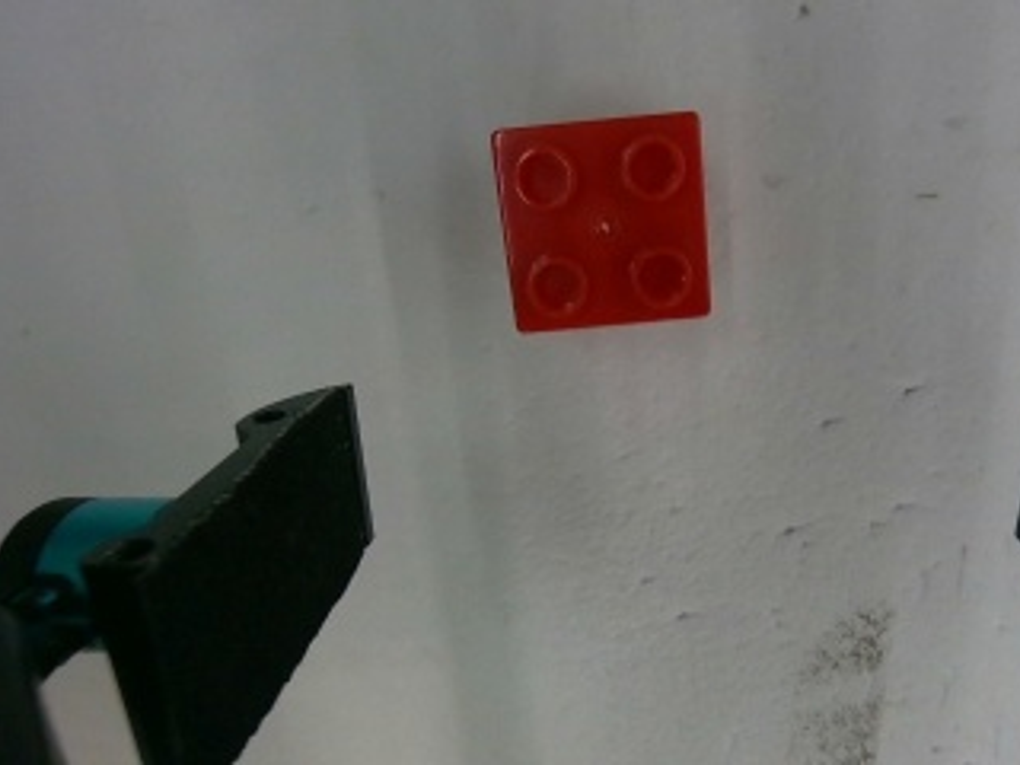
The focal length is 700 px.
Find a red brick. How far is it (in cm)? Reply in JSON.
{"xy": [604, 221], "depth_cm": 10.4}
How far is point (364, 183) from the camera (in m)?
0.14
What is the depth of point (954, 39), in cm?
13.7
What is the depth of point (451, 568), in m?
0.17
